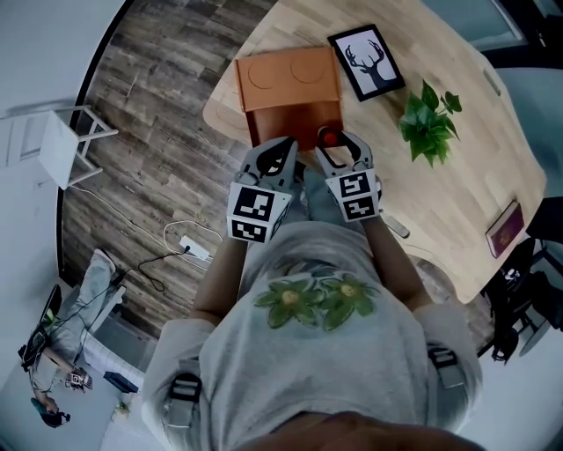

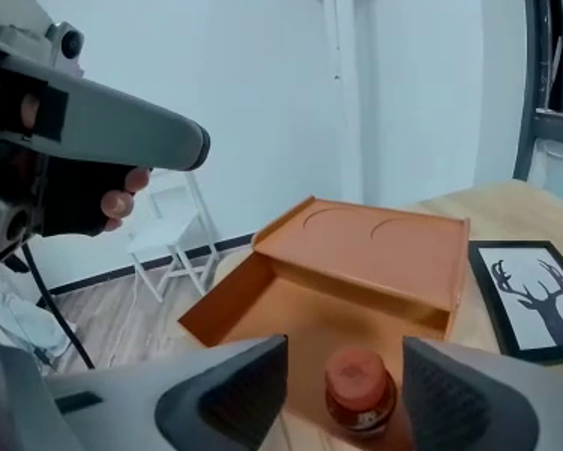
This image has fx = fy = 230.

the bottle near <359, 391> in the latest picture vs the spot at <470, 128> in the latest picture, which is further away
the spot at <470, 128> in the latest picture
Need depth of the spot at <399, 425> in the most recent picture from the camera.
12.8 cm
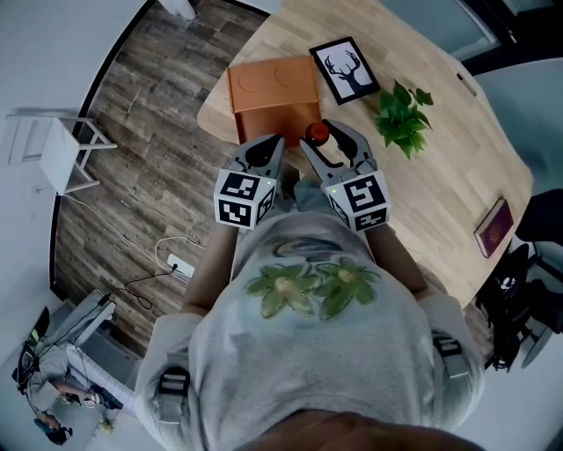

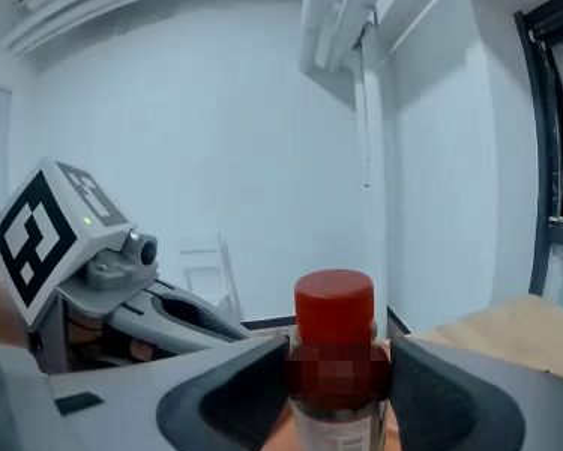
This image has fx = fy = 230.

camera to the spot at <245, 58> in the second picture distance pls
128.6 cm
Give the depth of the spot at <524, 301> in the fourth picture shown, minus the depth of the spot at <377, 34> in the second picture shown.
-53.6 cm
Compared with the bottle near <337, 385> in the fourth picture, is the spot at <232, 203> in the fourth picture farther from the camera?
yes
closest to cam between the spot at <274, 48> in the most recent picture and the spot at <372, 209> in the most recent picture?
the spot at <372, 209> in the most recent picture
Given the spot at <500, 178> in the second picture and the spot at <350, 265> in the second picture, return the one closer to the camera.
the spot at <350, 265> in the second picture
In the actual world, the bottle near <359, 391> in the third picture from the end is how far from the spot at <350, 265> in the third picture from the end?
14.5 cm
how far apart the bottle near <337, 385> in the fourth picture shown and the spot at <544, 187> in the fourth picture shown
102.7 cm
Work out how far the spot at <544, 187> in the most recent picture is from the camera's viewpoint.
47.7 cm
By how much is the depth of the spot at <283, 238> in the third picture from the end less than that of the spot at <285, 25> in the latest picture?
116.5 cm
